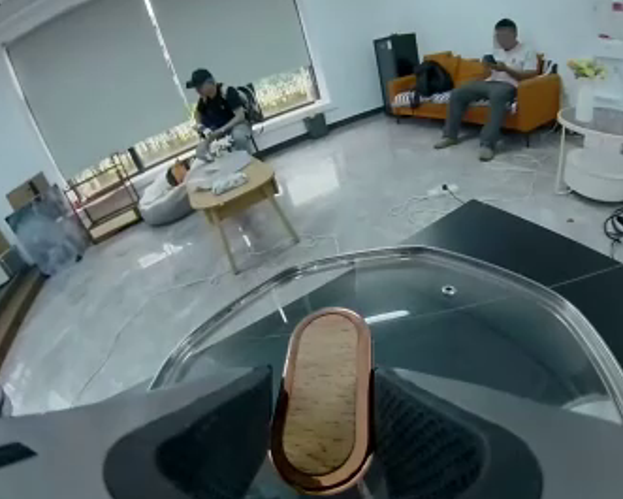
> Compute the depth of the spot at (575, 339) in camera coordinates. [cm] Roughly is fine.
13cm
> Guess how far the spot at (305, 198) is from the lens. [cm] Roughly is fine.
215cm
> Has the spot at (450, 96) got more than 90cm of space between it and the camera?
Yep
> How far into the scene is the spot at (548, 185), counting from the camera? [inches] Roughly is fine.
55in
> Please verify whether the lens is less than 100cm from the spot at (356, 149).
Nope
